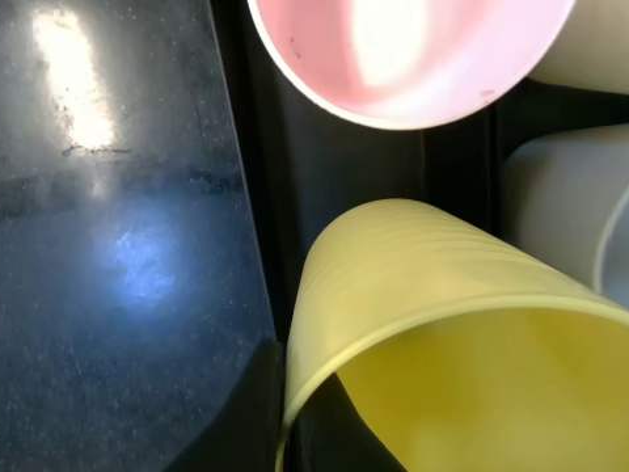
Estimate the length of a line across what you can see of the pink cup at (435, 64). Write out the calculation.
Real size ≈ 5.8 cm
Endpoints: (277, 64), (535, 64)
Size in pixels = 535 - 277 = 258 px
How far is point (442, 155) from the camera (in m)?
0.18
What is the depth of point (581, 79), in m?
0.14
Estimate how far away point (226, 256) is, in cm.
19.7
